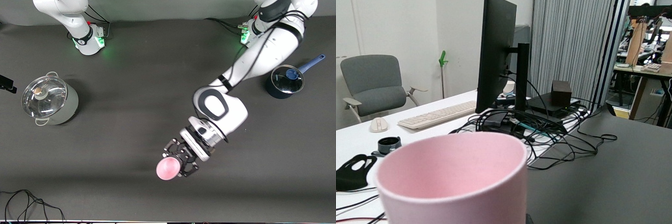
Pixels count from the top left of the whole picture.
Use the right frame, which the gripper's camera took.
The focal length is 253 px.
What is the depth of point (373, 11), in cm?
198.8
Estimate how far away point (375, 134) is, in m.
0.959
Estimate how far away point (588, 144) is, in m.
0.907
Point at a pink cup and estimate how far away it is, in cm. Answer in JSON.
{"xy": [453, 203], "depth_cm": 8.1}
